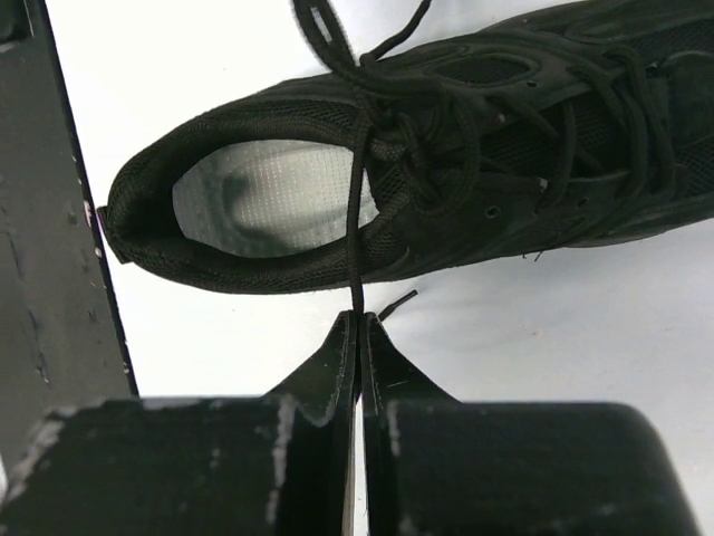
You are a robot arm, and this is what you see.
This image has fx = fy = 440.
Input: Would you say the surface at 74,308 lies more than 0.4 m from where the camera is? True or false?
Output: False.
